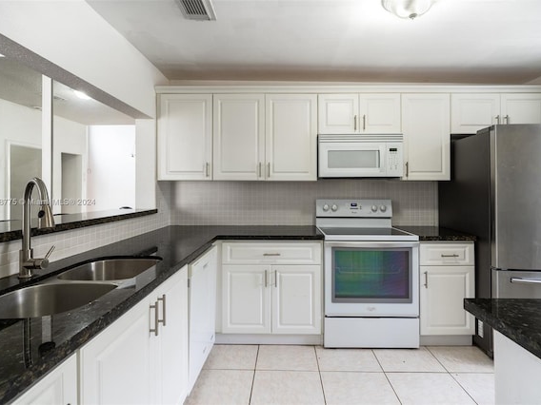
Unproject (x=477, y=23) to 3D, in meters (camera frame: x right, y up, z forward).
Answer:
(1.35, 1.17, 2.01)

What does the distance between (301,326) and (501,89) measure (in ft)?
8.82

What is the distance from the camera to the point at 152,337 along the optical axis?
1337 millimetres

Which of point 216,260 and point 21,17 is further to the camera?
point 216,260

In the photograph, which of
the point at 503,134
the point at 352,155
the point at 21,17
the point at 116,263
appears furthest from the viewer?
the point at 352,155

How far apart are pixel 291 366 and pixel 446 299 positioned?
1333 millimetres

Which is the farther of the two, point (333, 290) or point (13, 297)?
point (333, 290)

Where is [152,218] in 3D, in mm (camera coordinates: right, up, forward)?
(-1035, -139, 2785)

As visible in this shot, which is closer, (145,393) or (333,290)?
(145,393)

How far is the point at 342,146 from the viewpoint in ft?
8.81

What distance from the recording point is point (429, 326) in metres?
2.46

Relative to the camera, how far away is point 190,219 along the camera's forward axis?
3.17 m

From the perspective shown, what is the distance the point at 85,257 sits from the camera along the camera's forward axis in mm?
1733

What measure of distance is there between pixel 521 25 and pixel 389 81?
1.12 meters

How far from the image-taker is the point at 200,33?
220cm

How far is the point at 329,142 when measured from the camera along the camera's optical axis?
2.69 m

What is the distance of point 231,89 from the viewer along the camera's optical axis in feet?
9.15

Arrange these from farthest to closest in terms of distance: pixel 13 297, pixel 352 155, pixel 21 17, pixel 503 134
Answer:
pixel 352 155 > pixel 503 134 > pixel 21 17 > pixel 13 297

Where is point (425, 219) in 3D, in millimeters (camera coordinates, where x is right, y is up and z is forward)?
(1546, -167, 3081)

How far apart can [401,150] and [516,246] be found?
3.59 feet

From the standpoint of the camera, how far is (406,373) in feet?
7.00

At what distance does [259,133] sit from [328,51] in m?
0.86

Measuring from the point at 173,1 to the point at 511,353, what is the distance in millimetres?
2226
